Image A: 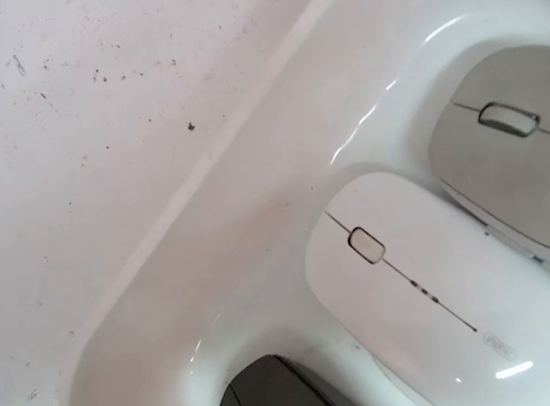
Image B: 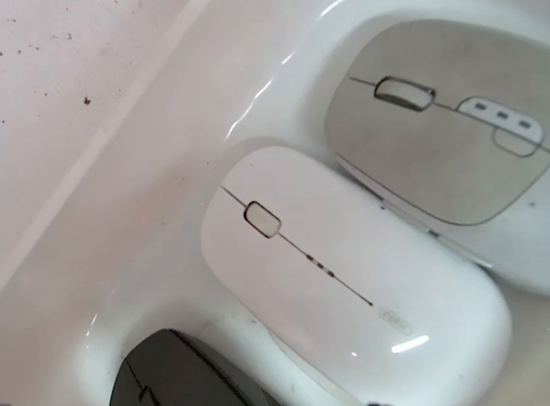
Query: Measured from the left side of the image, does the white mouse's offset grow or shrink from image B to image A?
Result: grow
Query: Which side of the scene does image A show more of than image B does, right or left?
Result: left
